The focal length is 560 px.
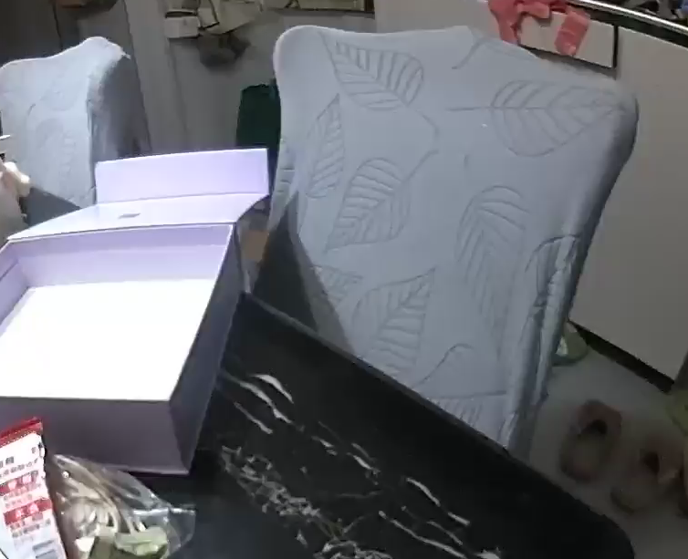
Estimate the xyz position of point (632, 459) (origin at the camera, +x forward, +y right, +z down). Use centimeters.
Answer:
(125.0, 75.7, 39.5)

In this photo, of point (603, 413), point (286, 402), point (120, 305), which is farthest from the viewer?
point (603, 413)

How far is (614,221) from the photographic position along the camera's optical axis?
144.1 cm

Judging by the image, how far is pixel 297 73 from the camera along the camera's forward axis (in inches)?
26.97

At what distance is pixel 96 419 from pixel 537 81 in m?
0.529

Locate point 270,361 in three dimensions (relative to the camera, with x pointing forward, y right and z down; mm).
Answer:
(402, -53, 59)

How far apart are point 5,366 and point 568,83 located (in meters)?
0.585

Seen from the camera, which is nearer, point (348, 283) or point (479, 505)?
point (479, 505)

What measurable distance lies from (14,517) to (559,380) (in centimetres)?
151.8

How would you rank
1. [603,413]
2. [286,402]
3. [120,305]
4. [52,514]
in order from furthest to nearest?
1. [603,413]
2. [120,305]
3. [286,402]
4. [52,514]

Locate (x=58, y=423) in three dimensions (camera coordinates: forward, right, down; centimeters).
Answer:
(28.5, -16.3, 7.9)

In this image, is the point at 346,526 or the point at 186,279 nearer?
the point at 346,526

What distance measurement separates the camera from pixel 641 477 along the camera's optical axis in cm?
119.2

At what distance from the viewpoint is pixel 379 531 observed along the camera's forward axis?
280 millimetres

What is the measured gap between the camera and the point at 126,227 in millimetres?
467

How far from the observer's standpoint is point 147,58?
1.966 m

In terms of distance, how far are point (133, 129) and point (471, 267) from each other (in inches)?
17.96

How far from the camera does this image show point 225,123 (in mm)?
2306

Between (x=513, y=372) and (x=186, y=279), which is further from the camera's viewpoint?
(x=513, y=372)

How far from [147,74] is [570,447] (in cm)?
190.7

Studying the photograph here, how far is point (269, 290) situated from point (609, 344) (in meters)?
1.263

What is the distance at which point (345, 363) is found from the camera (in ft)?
1.324

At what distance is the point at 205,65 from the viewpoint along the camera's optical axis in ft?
6.985
